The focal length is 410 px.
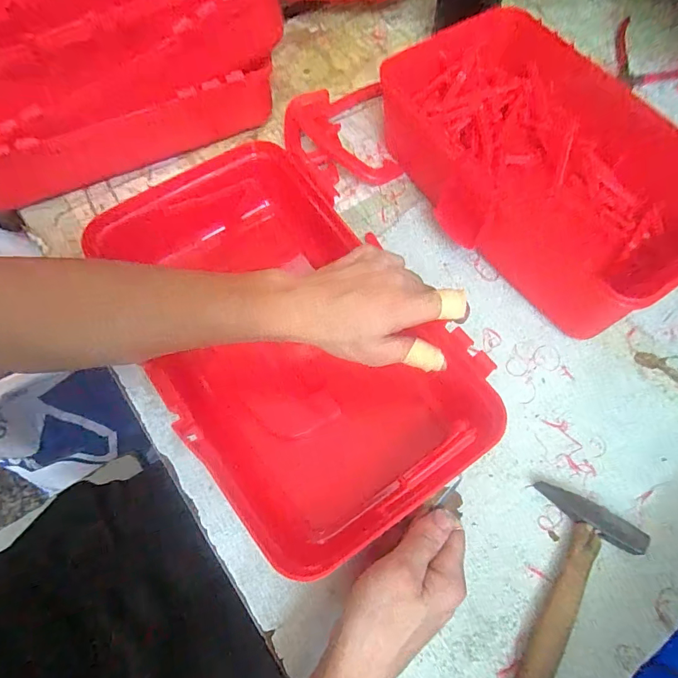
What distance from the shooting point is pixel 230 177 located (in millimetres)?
422

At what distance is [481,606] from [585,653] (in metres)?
0.083

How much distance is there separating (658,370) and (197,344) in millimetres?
418

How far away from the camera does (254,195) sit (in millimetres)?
446

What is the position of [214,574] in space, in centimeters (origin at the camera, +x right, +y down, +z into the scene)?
(-13.0, 24.8, 41.6)

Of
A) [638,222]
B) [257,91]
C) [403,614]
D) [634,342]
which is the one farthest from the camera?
[257,91]

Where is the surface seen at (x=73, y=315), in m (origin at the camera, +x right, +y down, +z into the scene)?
(-0.171, -0.013, 0.284)

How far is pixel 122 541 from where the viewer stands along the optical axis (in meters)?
0.430

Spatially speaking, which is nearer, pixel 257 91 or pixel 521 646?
pixel 521 646

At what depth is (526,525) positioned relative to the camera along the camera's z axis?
0.321 meters

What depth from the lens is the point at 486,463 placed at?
344mm

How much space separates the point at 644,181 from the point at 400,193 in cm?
25.7

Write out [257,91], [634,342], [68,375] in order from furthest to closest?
[68,375]
[257,91]
[634,342]

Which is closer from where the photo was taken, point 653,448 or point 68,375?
point 653,448

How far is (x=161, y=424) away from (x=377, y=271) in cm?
23.8

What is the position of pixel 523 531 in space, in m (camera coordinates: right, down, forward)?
(0.155, 0.162, 0.319)

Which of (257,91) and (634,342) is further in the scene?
(257,91)

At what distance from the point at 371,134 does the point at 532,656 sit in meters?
0.552

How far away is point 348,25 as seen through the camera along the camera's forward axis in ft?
2.013

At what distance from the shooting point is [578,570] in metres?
0.295

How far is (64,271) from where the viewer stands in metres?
0.286

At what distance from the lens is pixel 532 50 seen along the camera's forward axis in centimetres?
47.4

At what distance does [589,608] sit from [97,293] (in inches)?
16.95
